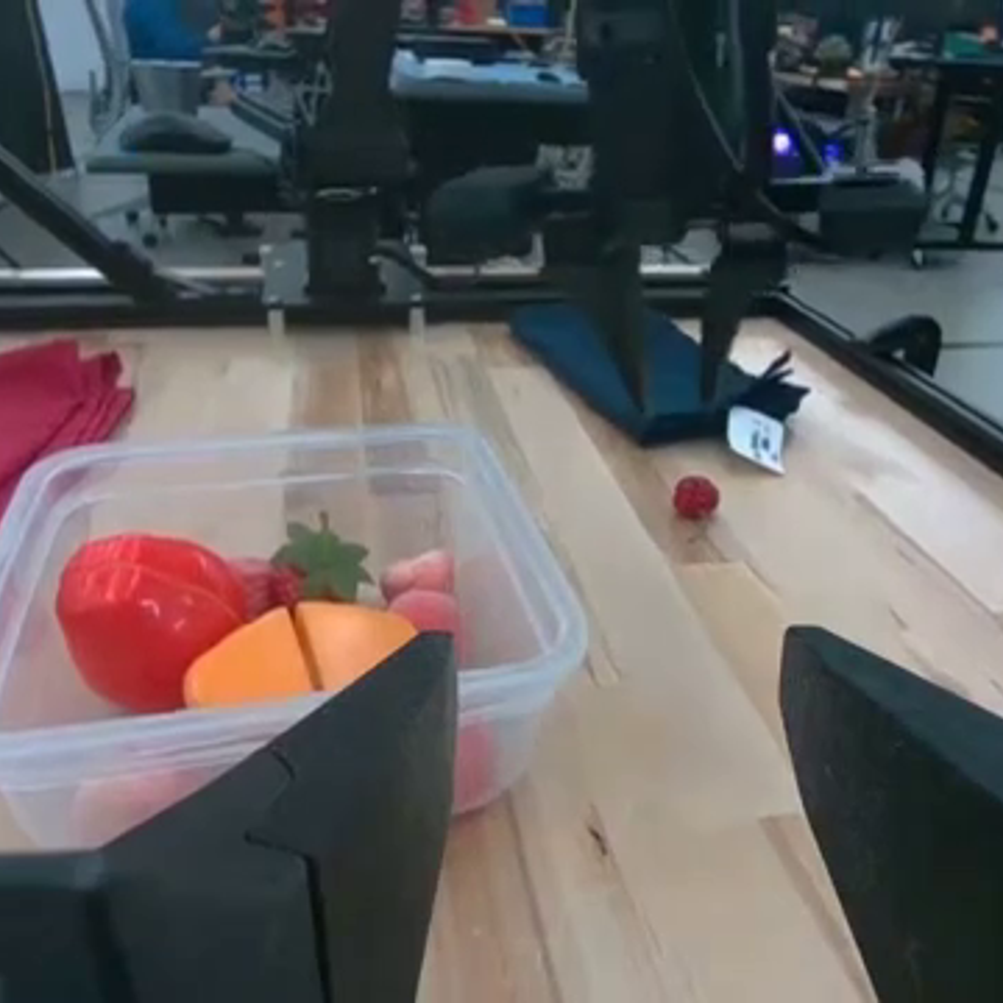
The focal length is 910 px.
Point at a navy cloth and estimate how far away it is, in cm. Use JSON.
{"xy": [553, 330], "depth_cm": 67.4}
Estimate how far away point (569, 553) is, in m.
0.426
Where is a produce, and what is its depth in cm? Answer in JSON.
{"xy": [249, 670], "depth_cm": 28.3}
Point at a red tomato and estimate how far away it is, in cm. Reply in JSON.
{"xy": [151, 597], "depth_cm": 28.9}
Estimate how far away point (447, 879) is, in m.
0.263
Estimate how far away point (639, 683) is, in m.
0.344
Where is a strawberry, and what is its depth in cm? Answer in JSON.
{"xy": [695, 491], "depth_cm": 45.5}
